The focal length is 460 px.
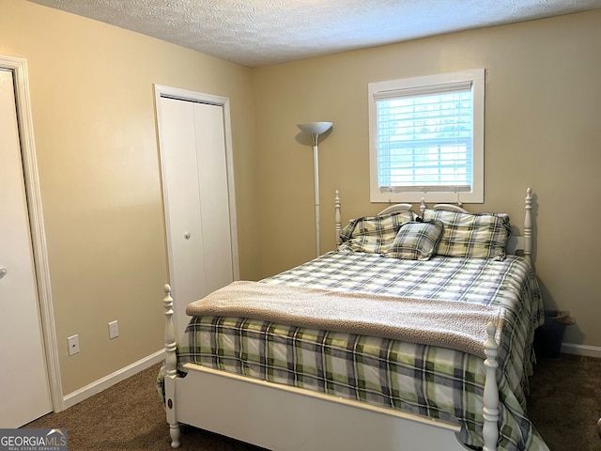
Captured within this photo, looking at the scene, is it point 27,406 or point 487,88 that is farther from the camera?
point 487,88

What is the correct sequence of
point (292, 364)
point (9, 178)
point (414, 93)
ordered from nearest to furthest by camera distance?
point (292, 364) < point (9, 178) < point (414, 93)

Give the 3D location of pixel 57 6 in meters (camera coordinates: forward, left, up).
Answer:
(2.60, 1.37, 1.24)

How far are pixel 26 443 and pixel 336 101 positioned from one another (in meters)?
3.16

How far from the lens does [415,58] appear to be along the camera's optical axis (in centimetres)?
357

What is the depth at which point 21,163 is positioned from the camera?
2500 mm

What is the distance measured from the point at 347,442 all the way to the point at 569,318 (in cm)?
217

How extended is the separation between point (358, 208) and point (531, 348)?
5.63 feet

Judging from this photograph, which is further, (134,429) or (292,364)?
(134,429)

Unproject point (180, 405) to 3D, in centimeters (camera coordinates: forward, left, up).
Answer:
(228, 59, -89)

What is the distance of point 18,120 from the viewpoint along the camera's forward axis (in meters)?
2.49

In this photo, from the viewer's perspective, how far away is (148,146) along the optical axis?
325cm

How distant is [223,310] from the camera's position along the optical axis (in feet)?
7.15

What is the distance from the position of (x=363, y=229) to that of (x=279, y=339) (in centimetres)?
185

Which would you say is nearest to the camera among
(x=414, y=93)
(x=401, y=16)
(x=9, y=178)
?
(x=9, y=178)

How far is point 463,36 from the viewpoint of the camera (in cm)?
337

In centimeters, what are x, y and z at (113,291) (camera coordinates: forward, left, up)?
(304, 124, -44)

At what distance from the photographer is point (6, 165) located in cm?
243

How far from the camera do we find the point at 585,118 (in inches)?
121

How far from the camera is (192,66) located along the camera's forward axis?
361 centimetres

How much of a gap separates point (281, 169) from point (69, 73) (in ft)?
6.54

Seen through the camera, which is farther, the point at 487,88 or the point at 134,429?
the point at 487,88

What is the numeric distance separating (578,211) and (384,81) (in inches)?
67.7
